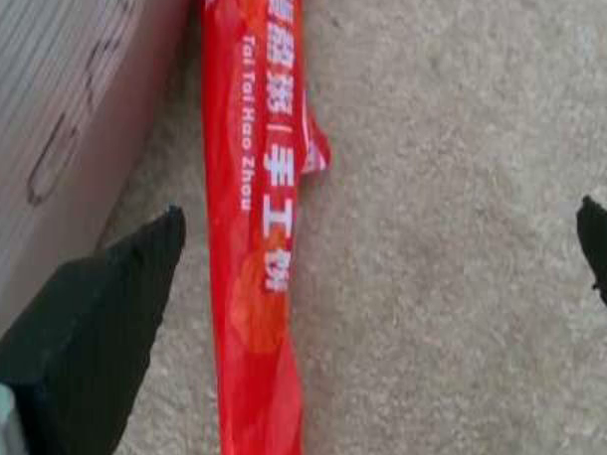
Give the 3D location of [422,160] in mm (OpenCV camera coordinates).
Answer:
(56, -23, 222)

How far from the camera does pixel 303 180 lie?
22.3 cm

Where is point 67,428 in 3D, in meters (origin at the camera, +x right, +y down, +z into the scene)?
(-0.037, 0.024, 0.080)

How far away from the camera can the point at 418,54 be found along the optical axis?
0.234 meters

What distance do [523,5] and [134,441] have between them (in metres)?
0.237

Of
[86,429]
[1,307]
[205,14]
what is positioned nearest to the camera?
[86,429]

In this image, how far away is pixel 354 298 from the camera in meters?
0.211

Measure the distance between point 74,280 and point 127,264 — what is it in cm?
1.0

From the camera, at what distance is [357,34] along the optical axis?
0.237 m

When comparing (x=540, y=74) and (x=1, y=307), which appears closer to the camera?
(x=1, y=307)

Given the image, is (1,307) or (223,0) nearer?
(1,307)

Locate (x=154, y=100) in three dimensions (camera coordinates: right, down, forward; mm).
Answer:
(-60, -39, 204)

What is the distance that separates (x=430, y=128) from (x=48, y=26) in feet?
0.517

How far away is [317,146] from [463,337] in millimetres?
89

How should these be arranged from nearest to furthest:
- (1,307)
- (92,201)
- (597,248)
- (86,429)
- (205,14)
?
(86,429), (597,248), (1,307), (92,201), (205,14)

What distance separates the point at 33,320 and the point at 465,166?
0.604 ft

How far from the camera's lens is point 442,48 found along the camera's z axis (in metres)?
0.234

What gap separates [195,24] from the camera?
0.792ft

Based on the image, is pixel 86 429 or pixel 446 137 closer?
pixel 86 429

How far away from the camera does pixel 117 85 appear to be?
0.165m

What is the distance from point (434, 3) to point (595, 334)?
14.0cm

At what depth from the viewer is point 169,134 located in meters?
0.233

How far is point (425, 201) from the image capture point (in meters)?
0.218
